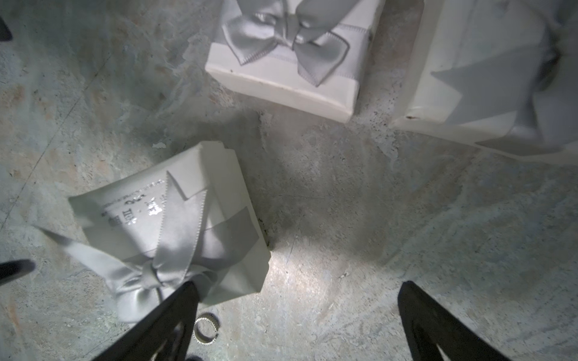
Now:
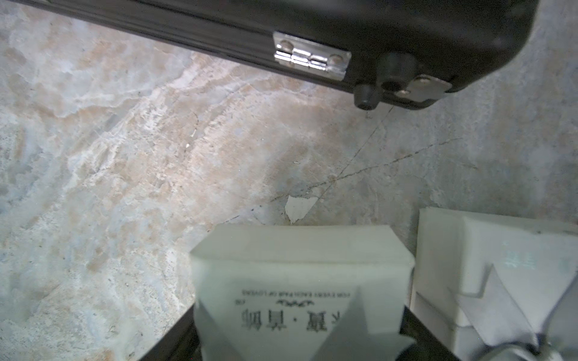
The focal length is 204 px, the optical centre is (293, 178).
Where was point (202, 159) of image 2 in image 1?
out of view
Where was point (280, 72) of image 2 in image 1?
out of view
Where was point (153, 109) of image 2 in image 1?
out of view
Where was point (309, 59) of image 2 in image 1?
out of view
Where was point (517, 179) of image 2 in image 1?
out of view
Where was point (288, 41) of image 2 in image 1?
out of view
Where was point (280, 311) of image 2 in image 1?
moved
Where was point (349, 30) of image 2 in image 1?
out of view
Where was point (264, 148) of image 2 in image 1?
out of view
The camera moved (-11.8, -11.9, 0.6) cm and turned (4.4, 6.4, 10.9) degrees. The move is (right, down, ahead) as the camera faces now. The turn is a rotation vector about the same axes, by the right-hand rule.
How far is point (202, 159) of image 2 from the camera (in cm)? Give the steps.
In image 1: out of view, so can't triangulate
Depth ≈ 13.4 cm
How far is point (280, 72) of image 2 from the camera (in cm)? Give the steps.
In image 1: out of view, so can't triangulate
Depth ≈ 12.5 cm
